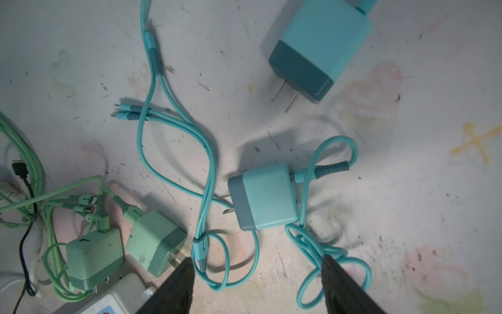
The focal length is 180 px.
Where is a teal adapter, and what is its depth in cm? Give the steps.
Position in the image: (326, 33)
Edge pixels: (288, 26), (347, 66)
Size in the image = √((347 − 288)² + (66 − 26)²) = 71 px
Real size ≈ 3.9 cm
Depth = focal length × real size / size in the image = 180 × 3.9 / 71 = 9.9 cm
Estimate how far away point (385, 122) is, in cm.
12.0
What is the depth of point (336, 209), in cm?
13.9
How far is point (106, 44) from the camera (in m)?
0.168
